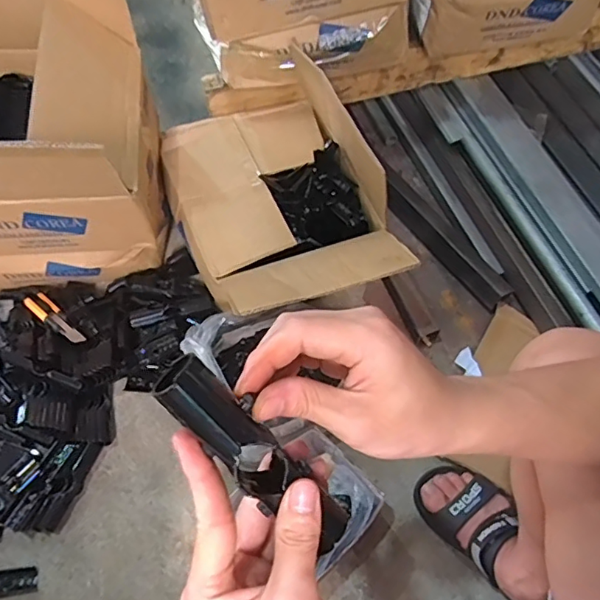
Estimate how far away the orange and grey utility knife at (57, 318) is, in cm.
83.9
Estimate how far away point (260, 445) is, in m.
0.27
